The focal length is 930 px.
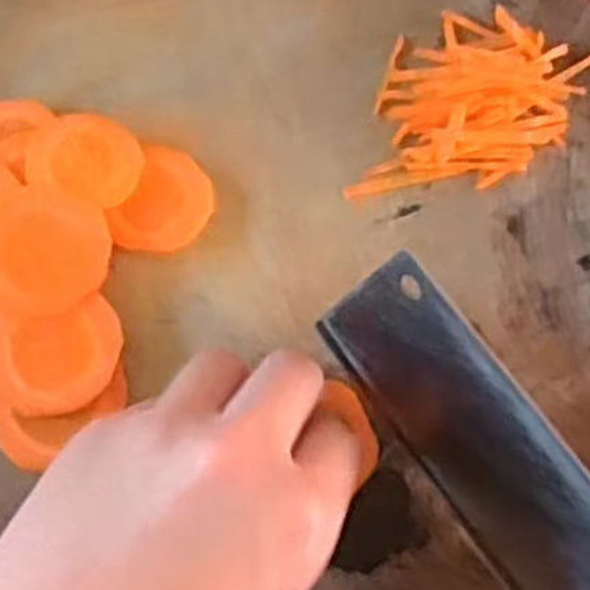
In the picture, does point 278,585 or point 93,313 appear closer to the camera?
point 278,585

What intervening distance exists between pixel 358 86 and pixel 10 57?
141mm

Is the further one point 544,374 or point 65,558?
point 544,374

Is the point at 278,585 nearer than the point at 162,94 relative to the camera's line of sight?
Yes

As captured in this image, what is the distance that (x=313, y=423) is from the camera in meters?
0.28

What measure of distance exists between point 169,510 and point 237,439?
25mm

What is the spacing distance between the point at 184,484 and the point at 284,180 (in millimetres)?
164

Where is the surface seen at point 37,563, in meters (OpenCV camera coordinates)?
(-0.065, 0.068, 0.233)

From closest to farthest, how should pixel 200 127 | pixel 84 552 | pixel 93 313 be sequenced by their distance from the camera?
pixel 84 552, pixel 93 313, pixel 200 127

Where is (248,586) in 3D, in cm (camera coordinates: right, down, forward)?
(-1.2, 7.4, 23.8)

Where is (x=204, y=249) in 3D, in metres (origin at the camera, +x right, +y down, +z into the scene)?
(-0.035, -0.018, 0.358)

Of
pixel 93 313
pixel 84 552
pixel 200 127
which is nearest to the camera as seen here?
pixel 84 552

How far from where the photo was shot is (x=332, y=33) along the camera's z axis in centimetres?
37.9

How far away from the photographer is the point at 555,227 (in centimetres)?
36.8

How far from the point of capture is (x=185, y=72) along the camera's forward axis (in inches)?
14.71

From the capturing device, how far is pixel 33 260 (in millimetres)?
333

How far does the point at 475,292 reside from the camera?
1.177ft

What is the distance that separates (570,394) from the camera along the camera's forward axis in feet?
1.17

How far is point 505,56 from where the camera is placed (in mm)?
366

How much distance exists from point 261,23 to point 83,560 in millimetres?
235

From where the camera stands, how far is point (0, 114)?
0.35 m

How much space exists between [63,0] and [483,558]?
271 mm

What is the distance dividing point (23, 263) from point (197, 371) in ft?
0.30
